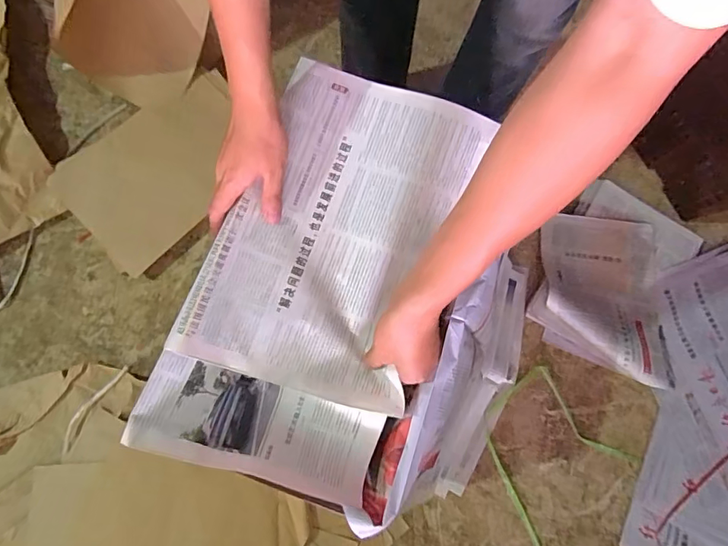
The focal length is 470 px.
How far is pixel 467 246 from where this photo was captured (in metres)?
0.412

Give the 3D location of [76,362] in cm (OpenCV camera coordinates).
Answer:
(-61.4, 19.1, 100.0)

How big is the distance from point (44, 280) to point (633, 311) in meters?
1.326

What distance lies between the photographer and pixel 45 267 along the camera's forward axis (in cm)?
105.3

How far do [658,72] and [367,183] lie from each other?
33.4 cm

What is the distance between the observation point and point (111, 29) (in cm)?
104.9

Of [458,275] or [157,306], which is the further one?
[157,306]

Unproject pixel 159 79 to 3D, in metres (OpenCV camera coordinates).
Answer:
(-0.492, -0.465, 1.124)

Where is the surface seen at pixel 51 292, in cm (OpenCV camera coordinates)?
(-69.4, 4.3, 103.7)

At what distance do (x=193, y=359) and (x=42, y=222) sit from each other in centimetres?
78.9

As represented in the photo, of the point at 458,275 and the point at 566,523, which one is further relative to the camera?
the point at 566,523

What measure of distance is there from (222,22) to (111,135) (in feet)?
2.691

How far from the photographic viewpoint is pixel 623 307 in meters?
1.059

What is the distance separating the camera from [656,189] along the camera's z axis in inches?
45.80

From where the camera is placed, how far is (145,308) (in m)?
1.045

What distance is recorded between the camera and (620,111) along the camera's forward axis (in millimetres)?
327

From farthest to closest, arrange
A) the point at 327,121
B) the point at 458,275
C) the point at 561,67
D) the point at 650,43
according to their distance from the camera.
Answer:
the point at 327,121 → the point at 458,275 → the point at 561,67 → the point at 650,43

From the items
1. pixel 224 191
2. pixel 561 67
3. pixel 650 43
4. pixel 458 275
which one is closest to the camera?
pixel 650 43

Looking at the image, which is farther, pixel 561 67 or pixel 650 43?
pixel 561 67

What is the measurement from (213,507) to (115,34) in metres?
1.043

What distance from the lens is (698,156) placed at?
43.93 inches

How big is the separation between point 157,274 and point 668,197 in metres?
1.241

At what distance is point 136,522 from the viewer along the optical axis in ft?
2.911
